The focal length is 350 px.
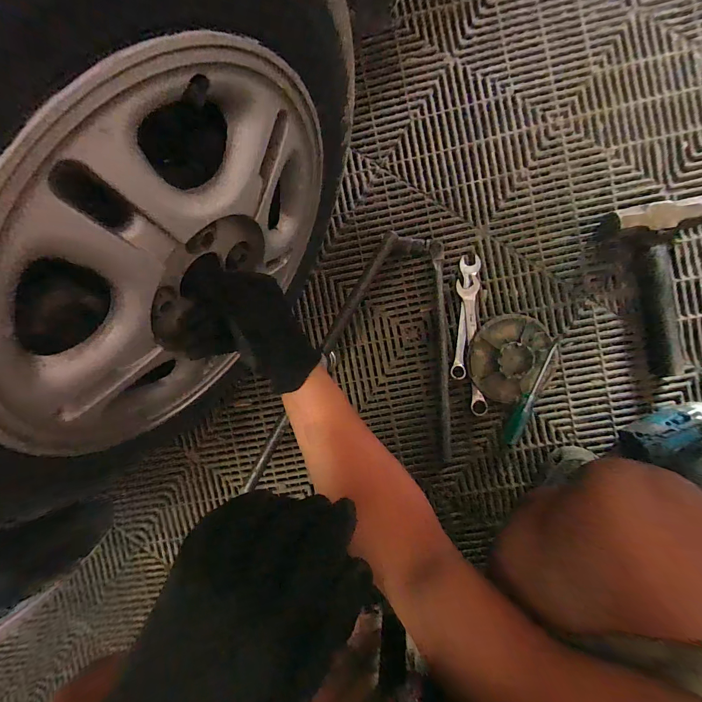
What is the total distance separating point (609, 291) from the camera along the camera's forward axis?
55.3 cm

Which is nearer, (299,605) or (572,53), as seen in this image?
(299,605)

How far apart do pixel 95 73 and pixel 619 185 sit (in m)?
0.669

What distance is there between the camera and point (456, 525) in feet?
1.857

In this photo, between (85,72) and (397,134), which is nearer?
(85,72)

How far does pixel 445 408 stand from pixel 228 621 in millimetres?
449

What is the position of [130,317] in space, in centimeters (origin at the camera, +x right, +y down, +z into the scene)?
(-17.3, -2.6, 27.1)

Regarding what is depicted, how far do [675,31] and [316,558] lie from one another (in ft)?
2.711

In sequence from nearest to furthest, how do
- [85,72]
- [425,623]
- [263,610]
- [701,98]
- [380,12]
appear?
1. [85,72]
2. [263,610]
3. [425,623]
4. [380,12]
5. [701,98]

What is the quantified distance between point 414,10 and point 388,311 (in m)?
0.476

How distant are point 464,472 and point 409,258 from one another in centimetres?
36.9

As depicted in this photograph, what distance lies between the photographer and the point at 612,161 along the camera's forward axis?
530mm

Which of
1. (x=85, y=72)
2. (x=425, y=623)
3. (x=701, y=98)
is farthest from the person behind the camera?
(x=701, y=98)

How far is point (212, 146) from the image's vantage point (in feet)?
0.864

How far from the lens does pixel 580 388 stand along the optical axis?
570 mm

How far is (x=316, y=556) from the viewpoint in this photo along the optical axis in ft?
0.695

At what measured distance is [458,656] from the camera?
0.840 feet

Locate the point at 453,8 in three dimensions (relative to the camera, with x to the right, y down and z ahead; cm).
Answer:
(16.0, -53.9, 54.6)

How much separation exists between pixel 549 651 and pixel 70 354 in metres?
0.392

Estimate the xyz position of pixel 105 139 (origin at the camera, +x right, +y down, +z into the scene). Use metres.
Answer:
(-0.133, -0.115, 0.188)

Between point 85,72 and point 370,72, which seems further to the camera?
point 370,72

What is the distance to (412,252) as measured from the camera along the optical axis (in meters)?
0.562

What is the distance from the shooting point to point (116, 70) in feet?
0.545
